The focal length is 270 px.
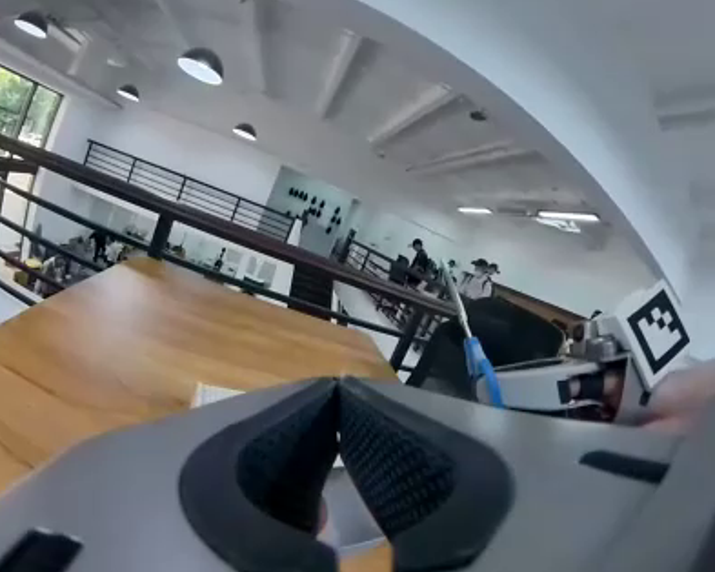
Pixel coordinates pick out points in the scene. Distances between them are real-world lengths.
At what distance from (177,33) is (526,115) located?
20.464 ft

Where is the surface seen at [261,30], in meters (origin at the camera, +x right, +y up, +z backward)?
(-1.547, 4.186, -3.172)

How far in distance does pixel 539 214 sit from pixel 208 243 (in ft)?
25.902

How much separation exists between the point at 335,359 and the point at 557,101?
2074 millimetres

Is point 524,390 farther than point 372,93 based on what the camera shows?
No

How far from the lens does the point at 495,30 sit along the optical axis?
111.3cm

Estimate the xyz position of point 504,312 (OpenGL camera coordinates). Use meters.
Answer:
(0.430, -0.084, -0.760)

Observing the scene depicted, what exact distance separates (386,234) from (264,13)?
600.8 cm

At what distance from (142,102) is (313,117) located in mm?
4693

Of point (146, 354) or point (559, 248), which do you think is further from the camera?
point (559, 248)

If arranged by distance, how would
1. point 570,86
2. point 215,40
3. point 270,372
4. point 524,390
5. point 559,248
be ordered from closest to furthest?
point 524,390 < point 270,372 < point 570,86 < point 215,40 < point 559,248

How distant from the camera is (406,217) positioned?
7.598 meters

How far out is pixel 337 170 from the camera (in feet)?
21.985

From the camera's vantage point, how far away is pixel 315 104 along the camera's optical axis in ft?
18.814

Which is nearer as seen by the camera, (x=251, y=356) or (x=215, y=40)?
(x=251, y=356)

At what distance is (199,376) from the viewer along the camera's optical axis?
52.5cm

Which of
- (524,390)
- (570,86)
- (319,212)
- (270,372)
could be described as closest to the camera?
(524,390)

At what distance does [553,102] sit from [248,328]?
2168mm

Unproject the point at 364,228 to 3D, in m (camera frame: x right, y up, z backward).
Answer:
(0.220, 1.657, -7.776)

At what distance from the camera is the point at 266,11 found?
2.787m

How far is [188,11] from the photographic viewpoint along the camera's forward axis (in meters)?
2.668

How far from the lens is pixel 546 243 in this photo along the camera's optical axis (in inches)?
232.46

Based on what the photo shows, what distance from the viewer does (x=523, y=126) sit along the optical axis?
1.449 metres
